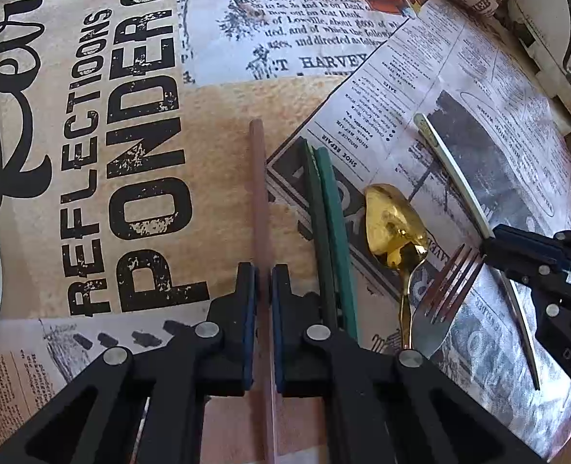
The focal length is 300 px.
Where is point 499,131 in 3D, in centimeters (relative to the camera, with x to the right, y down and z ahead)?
(16.9, -7.1, 17.8)

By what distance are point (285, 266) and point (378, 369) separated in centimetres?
5.9

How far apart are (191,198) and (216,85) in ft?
0.218

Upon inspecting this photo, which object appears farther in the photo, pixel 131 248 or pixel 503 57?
pixel 503 57

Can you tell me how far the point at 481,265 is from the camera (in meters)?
0.149

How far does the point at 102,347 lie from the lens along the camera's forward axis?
0.363ft

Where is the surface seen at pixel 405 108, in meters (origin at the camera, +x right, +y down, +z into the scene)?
(0.077, -0.075, 0.165)

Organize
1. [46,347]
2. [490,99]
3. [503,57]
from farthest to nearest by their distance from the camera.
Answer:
[503,57] > [490,99] > [46,347]

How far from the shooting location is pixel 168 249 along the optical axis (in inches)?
4.93

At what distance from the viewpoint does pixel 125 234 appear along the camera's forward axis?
4.83 inches

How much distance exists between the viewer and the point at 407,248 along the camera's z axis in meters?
0.135

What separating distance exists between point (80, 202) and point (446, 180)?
20.1 cm

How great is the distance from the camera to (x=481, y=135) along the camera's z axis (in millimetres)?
172

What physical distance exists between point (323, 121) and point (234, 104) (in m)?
0.049

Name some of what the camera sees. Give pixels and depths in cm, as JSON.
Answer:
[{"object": "silver fork", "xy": [448, 289], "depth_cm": 14.2}, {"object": "gold spoon", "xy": [393, 221], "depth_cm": 14.3}, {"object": "newspaper-print tablecloth", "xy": [120, 129], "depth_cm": 13.1}, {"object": "brown chopstick", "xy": [257, 178], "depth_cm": 13.9}]

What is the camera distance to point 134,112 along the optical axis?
134mm

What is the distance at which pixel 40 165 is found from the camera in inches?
4.68

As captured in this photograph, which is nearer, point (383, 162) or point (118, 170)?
point (118, 170)
